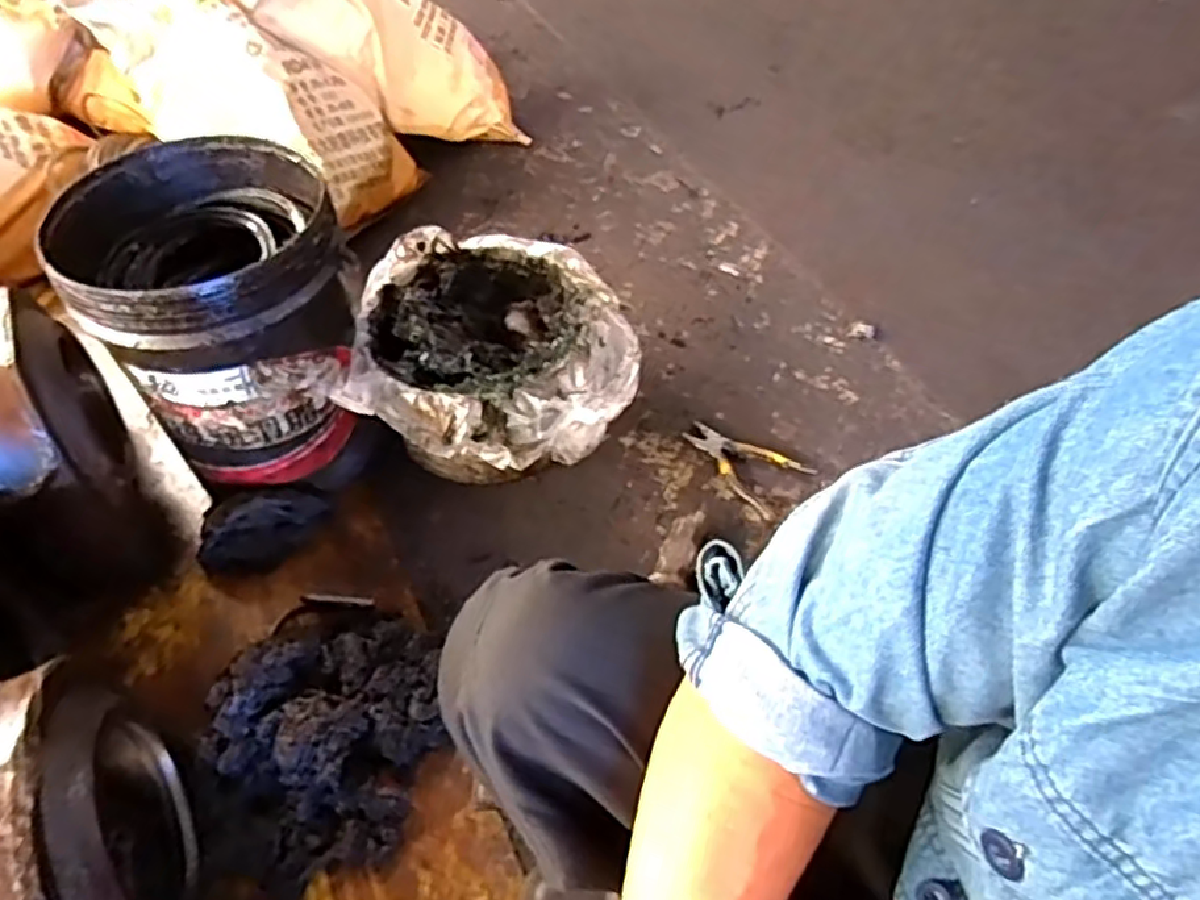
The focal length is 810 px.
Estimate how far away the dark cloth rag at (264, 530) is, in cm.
101.8
